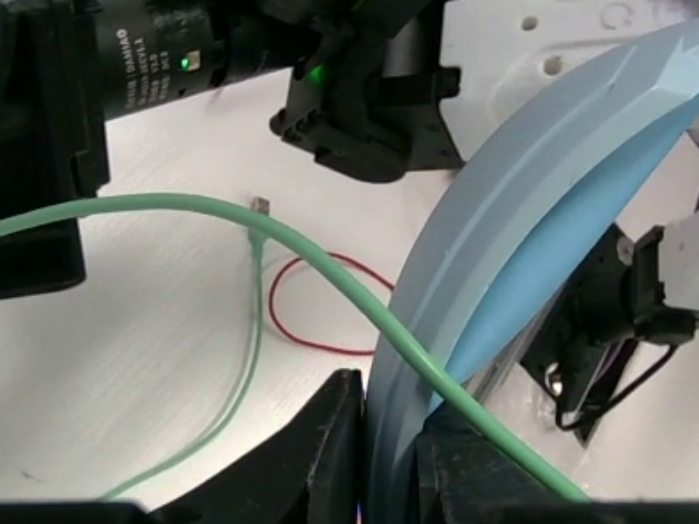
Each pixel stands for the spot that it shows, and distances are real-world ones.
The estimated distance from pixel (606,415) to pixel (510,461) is 59 cm.
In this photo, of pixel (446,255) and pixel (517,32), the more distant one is pixel (517,32).
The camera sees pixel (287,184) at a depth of 51 cm.
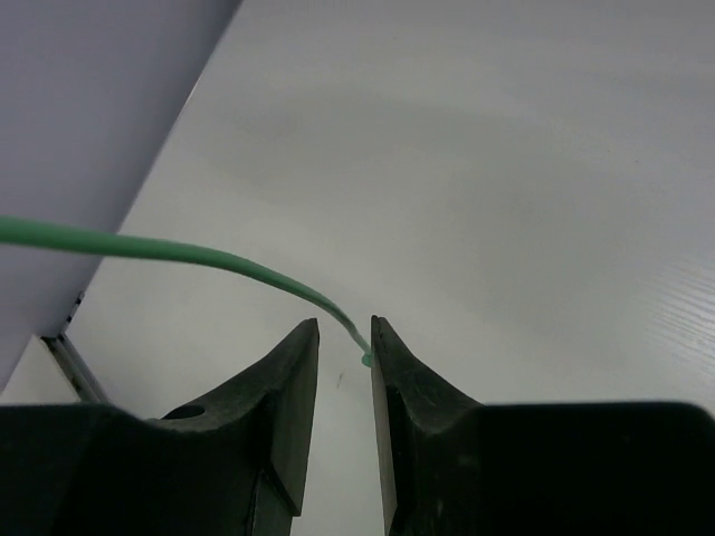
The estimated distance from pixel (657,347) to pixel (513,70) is 23 cm.
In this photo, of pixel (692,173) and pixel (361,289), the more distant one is pixel (361,289).
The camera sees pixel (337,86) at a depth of 45 cm.
